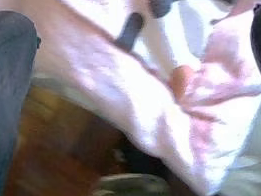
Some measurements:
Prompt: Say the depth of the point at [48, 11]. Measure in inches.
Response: I'd estimate 8.5 inches.

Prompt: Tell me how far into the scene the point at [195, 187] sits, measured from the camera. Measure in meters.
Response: Close to 0.263 meters.

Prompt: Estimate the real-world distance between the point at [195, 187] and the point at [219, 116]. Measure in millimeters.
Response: Approximately 50 millimeters.

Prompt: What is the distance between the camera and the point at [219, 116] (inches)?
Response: Its depth is about 9.7 inches.

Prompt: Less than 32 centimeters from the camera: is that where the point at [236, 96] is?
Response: yes

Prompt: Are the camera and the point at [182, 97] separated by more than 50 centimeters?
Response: no

